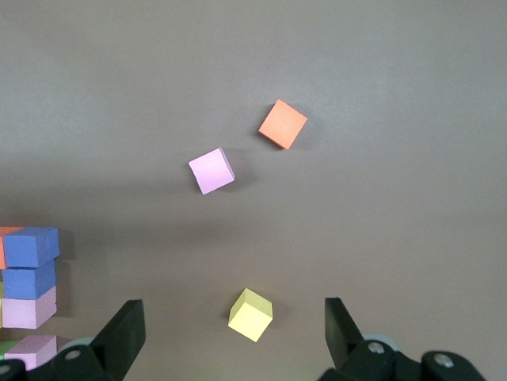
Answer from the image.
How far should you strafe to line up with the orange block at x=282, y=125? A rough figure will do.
Right: 2 inches
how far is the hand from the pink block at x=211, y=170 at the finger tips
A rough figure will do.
Around 15 inches
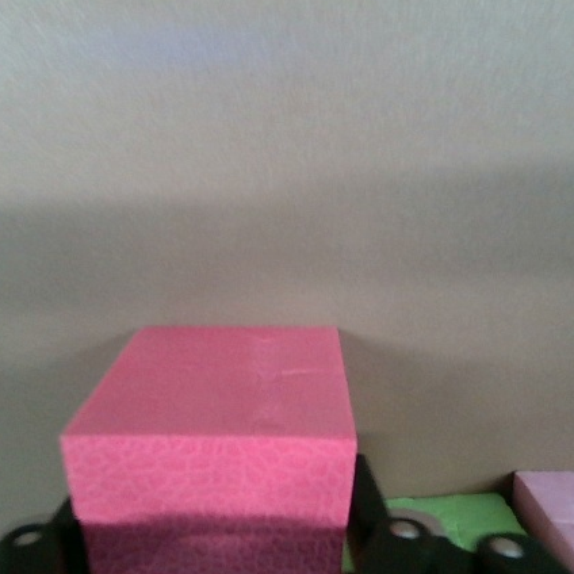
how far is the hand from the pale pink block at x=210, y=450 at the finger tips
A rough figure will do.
Around 3 inches
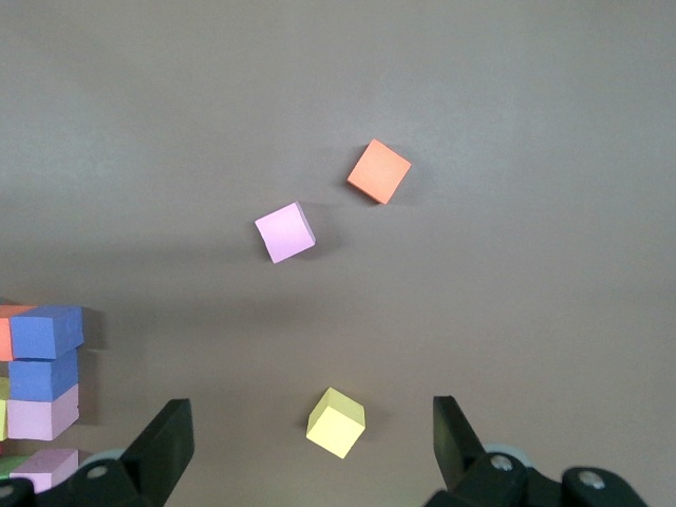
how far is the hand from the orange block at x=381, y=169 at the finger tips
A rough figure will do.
Around 16 inches
